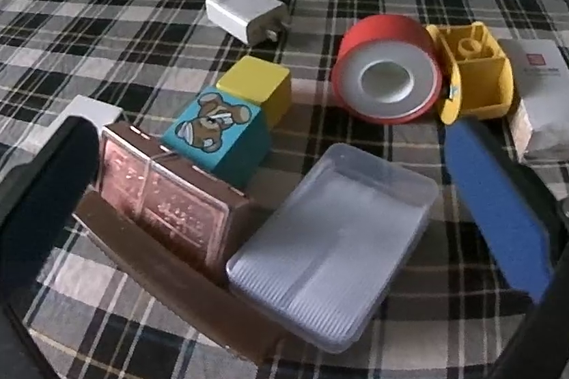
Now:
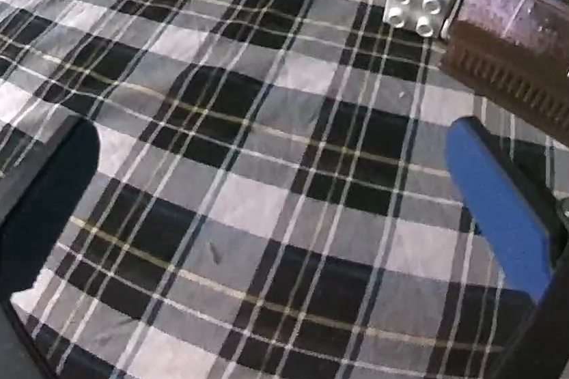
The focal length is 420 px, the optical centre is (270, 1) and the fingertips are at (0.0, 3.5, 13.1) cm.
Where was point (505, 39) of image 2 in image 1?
[134, 217]
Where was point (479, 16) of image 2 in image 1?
[107, 189]
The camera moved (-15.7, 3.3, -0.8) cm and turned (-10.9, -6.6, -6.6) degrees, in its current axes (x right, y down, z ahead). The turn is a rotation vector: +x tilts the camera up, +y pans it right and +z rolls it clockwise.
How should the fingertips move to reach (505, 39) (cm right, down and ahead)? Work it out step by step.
Same point in image 1: (134, 217)
Lens distortion: too large to triangulate
Estimated depth ≈ 18.2 cm
Right of the camera ≈ 11.5 cm
Down from the camera ≈ 1.9 cm
From the fingertips = (right, down, depth) - fingertips = (11.5, 1.9, 18.2) - (0.0, 3.5, 13.1) = (11.5, -1.6, 5.1) cm
If I closed now, would that point be between the fingertips? no
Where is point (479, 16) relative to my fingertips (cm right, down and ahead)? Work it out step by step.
Same point in image 1: (107, 189)
Lens distortion: too large to triangulate
Estimated depth ≈ 18.9 cm
Right of the camera ≈ 10.3 cm
Down from the camera ≈ 0.7 cm
From the fingertips = (right, down, depth) - fingertips = (10.3, 0.7, 18.9) - (0.0, 3.5, 13.1) = (10.3, -2.8, 5.8) cm
If I closed now, would that point be between the fingertips? no
